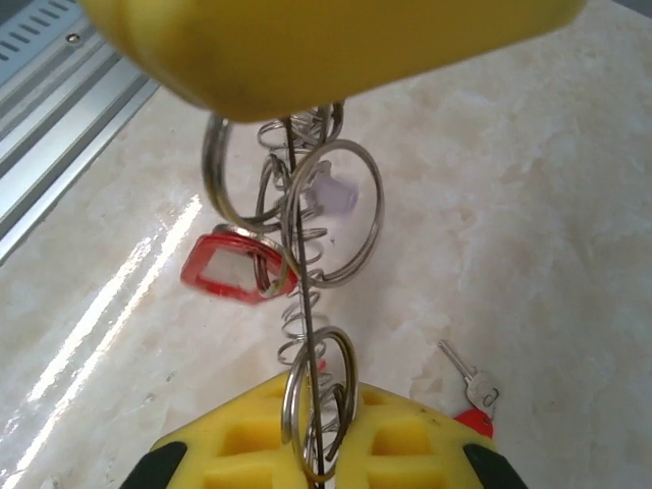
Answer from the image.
**Question:** What's the length of the vector from the table at (571, 204) to the surface at (453, 351) in centimeters? Answer in a sentence.
**Answer:** It's about 17.5 centimeters.

**Question:** What's the length of the vector from the surface at (28, 422) to the surface at (357, 235) in centimeters? Answer in a sentence.
**Answer:** It's about 22.6 centimeters.

**Question:** What's the length of the vector from the surface at (268, 446) to the surface at (44, 406) in centimeters? Answer in a sentence.
**Answer:** It's about 21.5 centimeters.

**Question:** What's the length of the vector from the surface at (194, 327) to the surface at (555, 152) in centimeters? Answer in a sentence.
**Answer:** It's about 33.6 centimeters.

